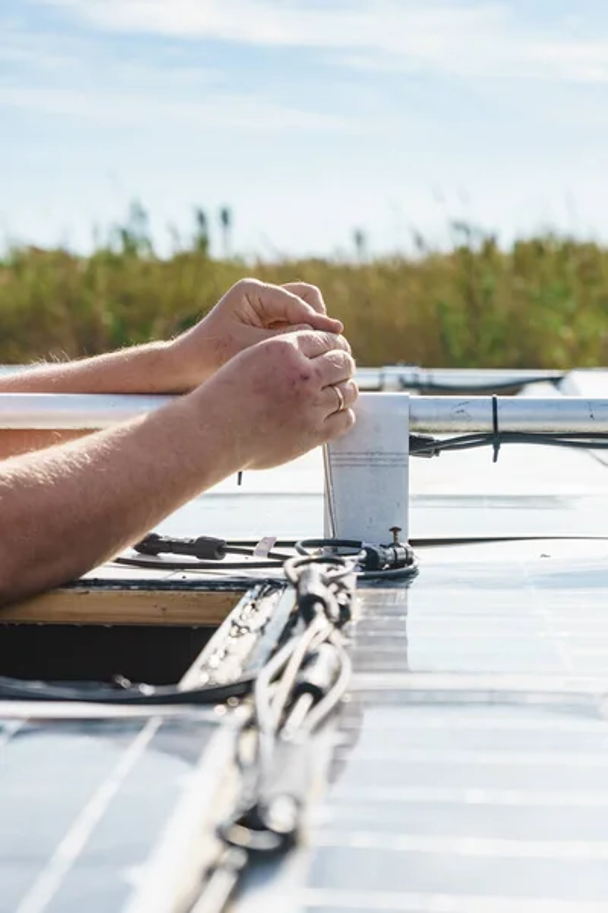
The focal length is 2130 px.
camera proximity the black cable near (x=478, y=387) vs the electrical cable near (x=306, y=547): the electrical cable
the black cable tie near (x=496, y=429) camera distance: 1.63 m
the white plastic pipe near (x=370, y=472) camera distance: 1.61 m
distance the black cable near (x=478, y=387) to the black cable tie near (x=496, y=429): 0.96 m
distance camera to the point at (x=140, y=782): 1.10 m
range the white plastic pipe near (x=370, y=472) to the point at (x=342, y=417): 0.05 m
